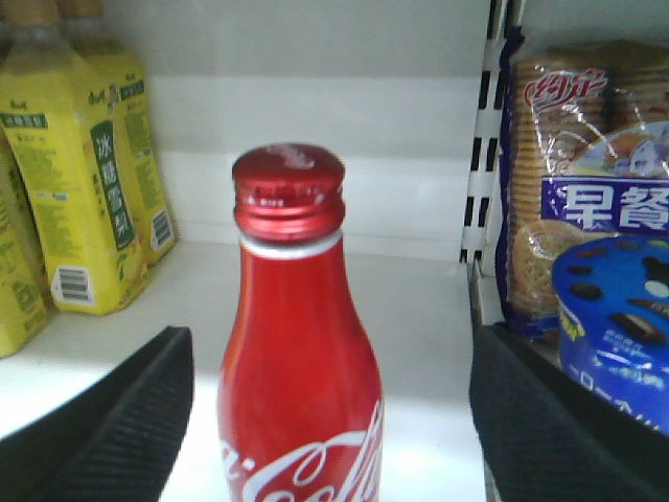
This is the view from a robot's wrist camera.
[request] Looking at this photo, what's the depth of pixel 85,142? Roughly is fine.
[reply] About 34 cm from the camera.
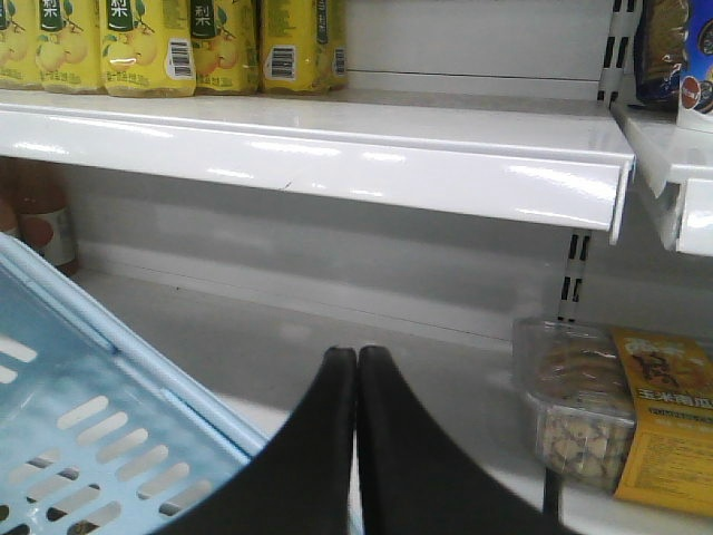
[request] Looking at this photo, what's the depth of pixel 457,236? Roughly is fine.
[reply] About 63 cm from the camera.
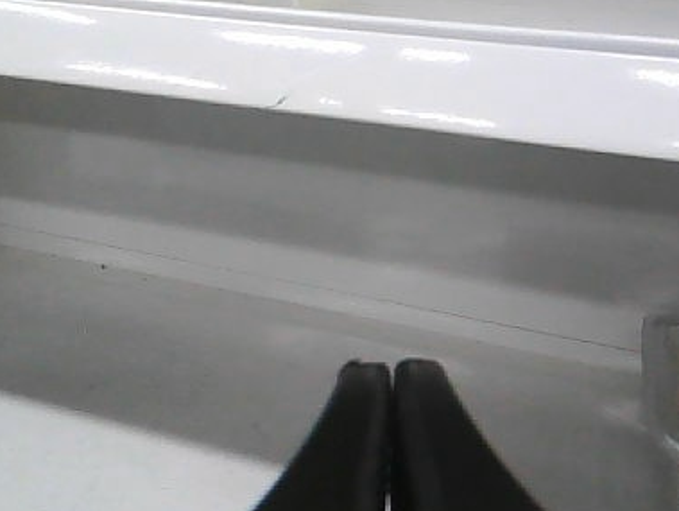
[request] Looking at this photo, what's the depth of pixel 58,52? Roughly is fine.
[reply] About 32 cm from the camera.
